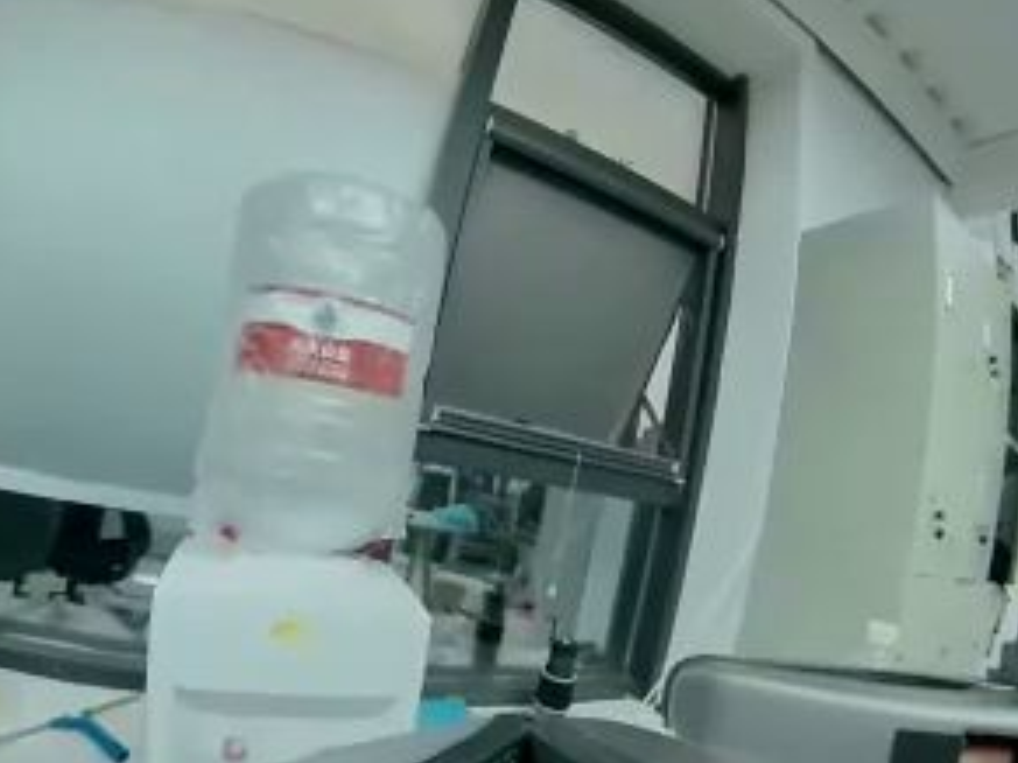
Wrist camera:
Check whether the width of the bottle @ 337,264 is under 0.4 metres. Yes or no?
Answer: yes
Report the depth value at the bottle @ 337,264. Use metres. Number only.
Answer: 0.545
